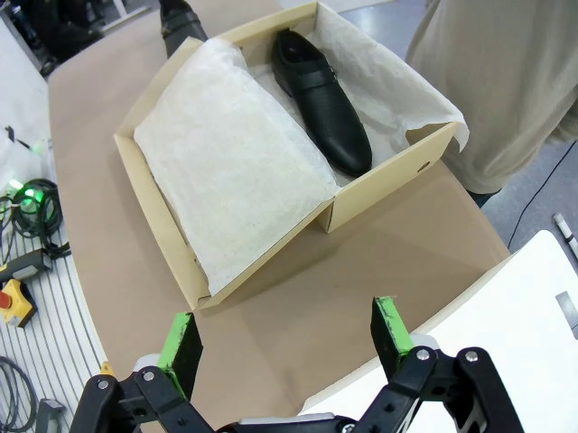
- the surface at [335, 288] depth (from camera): 42.1 cm.
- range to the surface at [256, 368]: 38.7 cm.
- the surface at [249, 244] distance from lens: 38.7 cm.
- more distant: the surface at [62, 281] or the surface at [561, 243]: The surface at [561, 243].
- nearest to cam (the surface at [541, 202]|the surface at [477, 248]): The surface at [477, 248].
